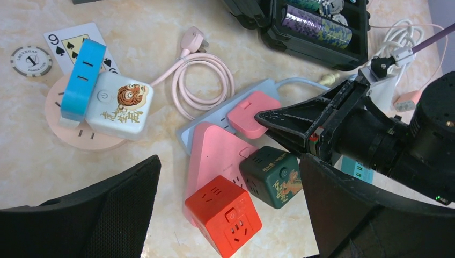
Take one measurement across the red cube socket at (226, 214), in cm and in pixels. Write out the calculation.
Actual size ≈ 8.0 cm
Edge pixels: (204, 186), (247, 241)
Apparent size = √((247 − 204)² + (241 − 186)²) = 70 px
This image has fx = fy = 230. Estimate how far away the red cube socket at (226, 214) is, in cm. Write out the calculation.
Depth = focal length × actual size / apparent size = 230 × 8.0 / 70 = 26.3 cm
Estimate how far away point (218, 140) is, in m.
0.30
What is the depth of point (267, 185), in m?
0.27
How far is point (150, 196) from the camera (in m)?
0.13
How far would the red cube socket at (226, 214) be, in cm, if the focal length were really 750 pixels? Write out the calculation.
Depth = focal length × actual size / apparent size = 750 × 8.0 / 70 = 85.7 cm
